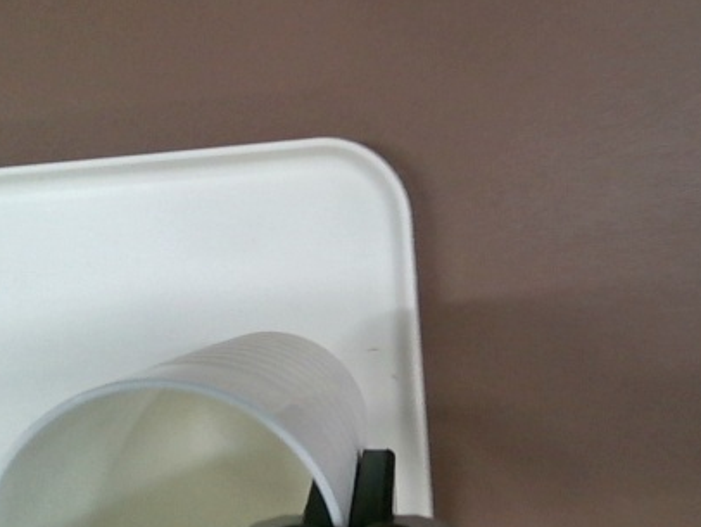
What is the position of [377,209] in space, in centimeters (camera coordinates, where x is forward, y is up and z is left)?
(25.4, 2.0, -1.0)

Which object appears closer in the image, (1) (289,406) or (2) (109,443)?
(1) (289,406)

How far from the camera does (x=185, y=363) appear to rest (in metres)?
0.165

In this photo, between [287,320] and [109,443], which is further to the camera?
[287,320]

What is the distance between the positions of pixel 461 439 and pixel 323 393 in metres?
0.101

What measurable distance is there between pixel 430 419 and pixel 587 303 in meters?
0.074

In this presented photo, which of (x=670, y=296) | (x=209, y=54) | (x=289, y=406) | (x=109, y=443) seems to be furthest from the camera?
(x=209, y=54)

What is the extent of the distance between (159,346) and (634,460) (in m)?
0.186

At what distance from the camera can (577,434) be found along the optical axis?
246 mm

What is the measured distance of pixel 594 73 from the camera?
245 millimetres

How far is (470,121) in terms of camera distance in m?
0.253

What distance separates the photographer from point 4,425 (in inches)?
10.92

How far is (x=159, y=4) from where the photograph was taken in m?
0.272

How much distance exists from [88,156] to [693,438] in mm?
258

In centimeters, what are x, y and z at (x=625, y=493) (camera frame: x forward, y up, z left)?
(24.3, -8.5, -10.2)

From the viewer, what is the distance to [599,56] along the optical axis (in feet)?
0.802

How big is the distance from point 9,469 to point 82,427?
0.063 ft

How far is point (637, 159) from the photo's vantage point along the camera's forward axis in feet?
0.795

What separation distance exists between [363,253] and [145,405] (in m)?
0.105

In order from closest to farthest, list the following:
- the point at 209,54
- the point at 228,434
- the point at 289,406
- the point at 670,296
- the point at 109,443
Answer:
the point at 289,406 → the point at 109,443 → the point at 228,434 → the point at 670,296 → the point at 209,54

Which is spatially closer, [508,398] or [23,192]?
[508,398]

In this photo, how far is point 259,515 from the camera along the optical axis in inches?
7.71

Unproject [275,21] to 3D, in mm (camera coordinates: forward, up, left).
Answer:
(264, 96, 30)
